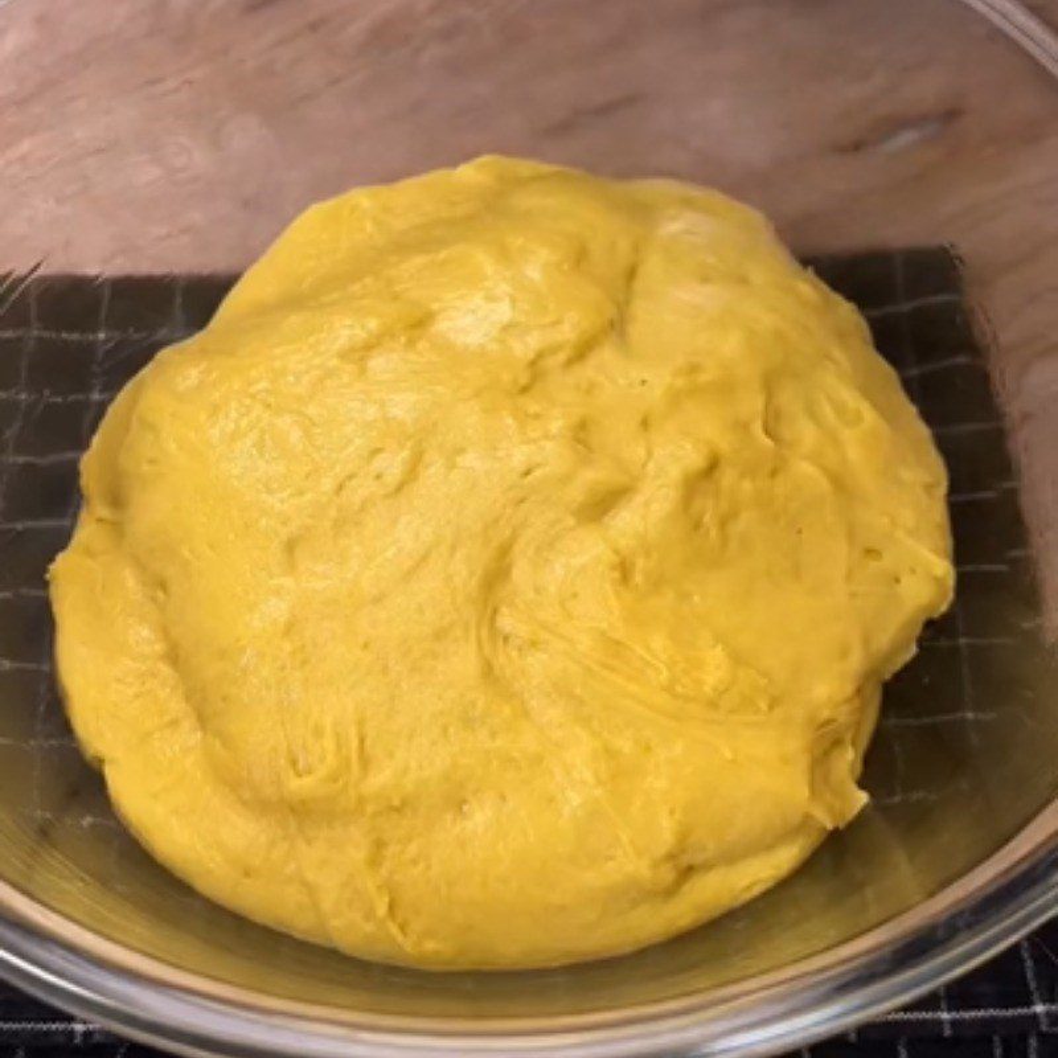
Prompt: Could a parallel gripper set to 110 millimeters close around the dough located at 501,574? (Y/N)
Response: N

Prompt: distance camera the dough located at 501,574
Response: approximately 16.0 inches

